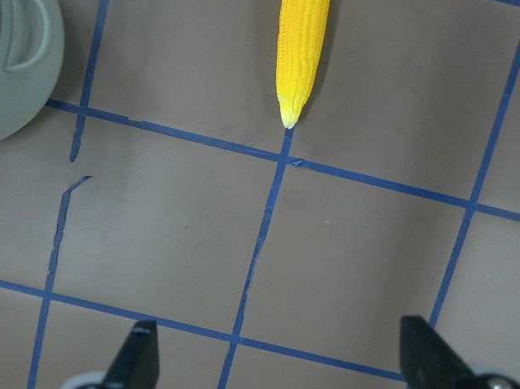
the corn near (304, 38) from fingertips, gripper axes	46 mm right, then 182 mm up, then 275 mm forward.
